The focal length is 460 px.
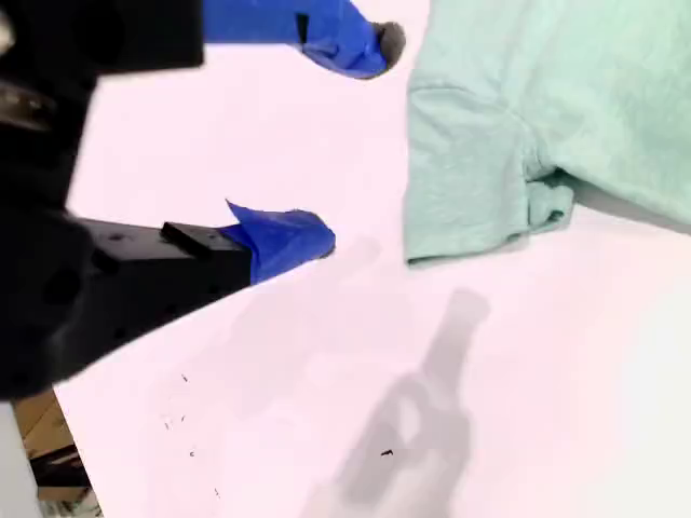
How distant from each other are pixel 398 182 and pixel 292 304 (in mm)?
76

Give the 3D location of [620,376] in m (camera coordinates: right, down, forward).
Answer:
(0.066, 0.037, 0.125)

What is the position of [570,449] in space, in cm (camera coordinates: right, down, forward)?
(5.3, 5.8, 12.6)

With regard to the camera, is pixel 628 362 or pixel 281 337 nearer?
pixel 628 362

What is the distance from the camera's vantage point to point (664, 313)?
4.90 inches

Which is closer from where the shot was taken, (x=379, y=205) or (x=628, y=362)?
(x=628, y=362)

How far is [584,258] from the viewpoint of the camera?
141mm

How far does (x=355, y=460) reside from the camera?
0.164 meters

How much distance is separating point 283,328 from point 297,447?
0.173 ft

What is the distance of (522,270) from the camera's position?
0.151m

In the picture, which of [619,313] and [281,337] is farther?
[281,337]

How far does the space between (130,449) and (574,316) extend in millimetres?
230

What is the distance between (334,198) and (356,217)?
2.1 centimetres

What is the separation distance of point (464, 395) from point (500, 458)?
21mm

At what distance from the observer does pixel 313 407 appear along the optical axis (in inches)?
7.22

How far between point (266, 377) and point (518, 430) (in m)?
0.111

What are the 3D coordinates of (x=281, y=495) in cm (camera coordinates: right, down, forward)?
(-3.3, 10.2, 17.9)

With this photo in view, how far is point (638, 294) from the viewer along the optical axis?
0.425 ft

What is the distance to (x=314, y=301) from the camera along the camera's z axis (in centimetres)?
20.1

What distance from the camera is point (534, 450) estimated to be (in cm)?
13.1

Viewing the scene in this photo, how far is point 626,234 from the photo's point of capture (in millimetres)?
137
